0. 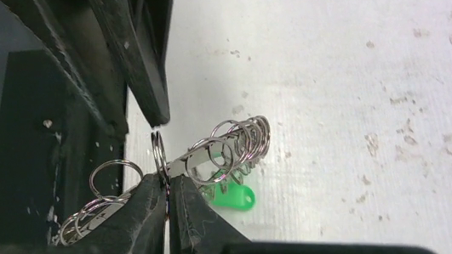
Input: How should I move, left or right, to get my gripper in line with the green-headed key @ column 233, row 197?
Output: right
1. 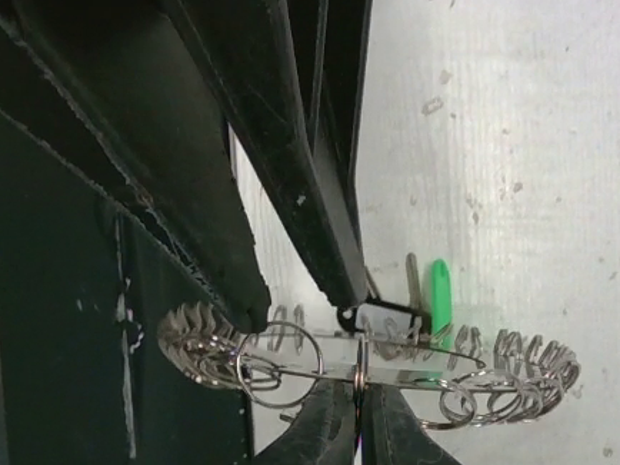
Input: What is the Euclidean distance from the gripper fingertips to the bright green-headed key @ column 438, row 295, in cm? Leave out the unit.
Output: 19.3
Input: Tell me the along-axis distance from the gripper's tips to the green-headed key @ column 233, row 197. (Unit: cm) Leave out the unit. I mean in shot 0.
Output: 8.7
